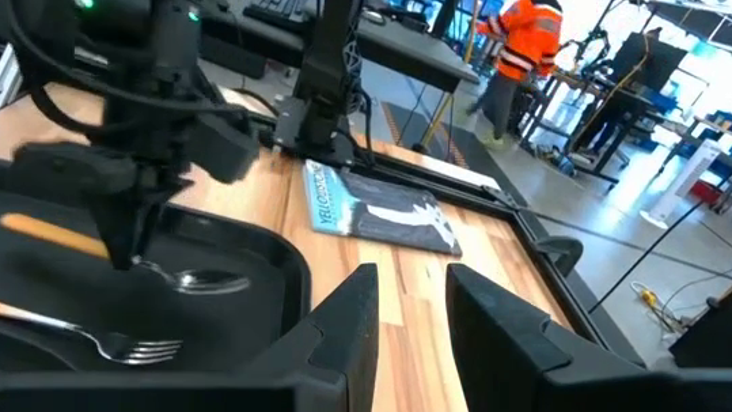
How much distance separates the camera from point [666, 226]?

Roughly 4.280 metres

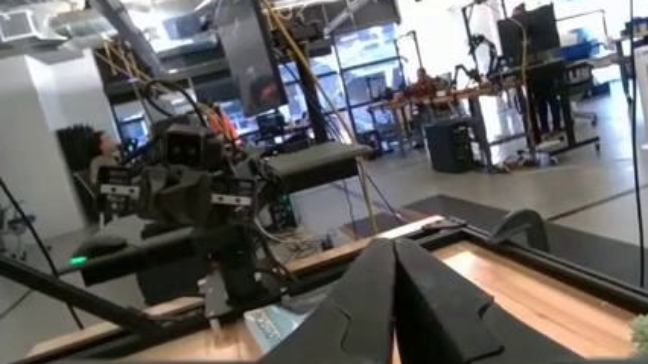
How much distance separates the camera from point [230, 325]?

Roughly 0.736 metres

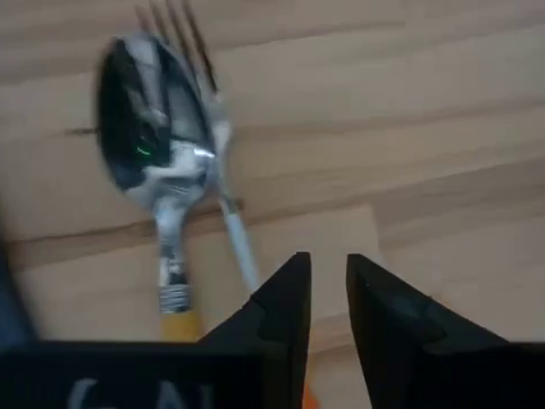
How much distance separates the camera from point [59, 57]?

Roughly 0.137 metres

